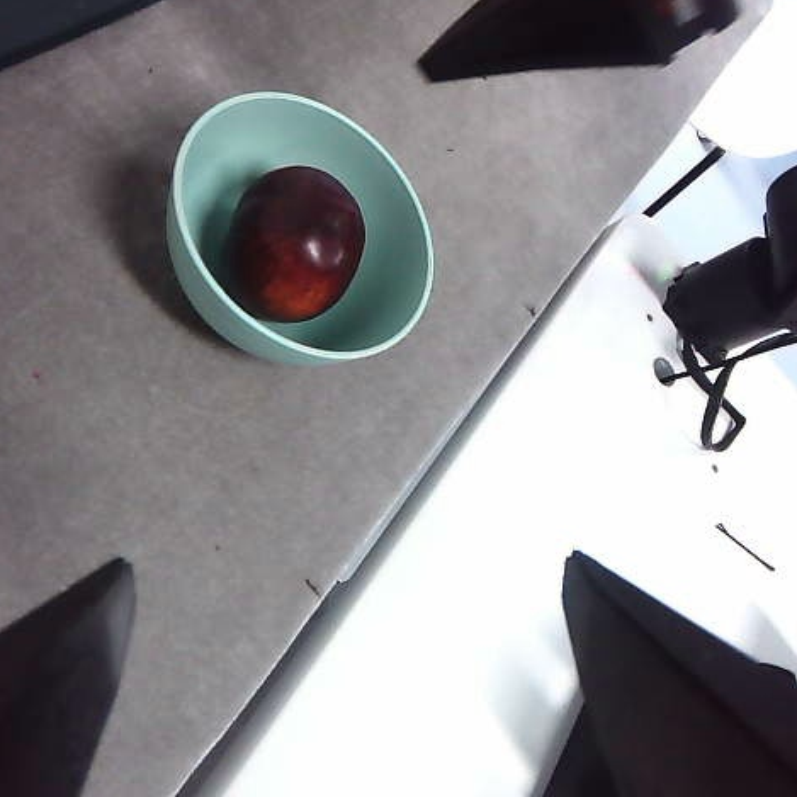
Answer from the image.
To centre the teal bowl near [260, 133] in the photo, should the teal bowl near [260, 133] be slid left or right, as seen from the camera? right
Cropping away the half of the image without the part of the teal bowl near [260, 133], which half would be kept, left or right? left
